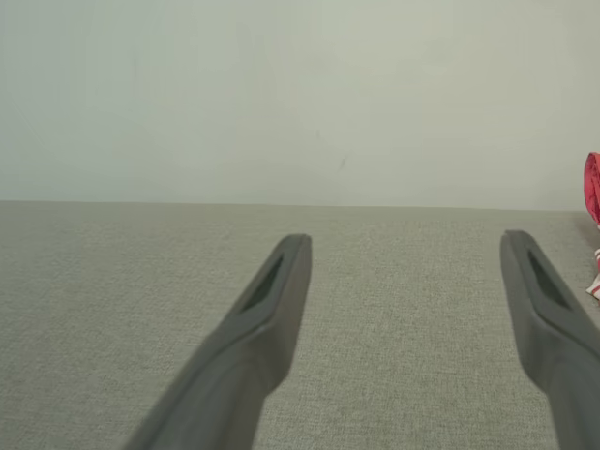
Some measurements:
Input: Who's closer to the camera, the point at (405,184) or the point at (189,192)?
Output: The point at (405,184).
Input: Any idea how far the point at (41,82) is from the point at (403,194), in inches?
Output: 20.3 in.
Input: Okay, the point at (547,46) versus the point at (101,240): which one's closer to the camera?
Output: The point at (101,240).
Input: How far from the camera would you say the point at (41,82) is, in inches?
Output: 29.5 in.
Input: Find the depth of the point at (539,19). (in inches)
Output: 20.7 in.
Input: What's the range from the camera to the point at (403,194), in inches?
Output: 25.9 in.
